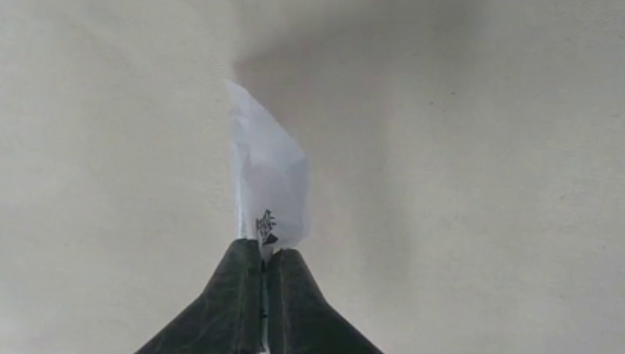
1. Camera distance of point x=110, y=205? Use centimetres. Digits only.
23.3
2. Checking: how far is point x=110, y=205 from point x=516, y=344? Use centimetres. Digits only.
14.9
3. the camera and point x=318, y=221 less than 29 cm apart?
yes
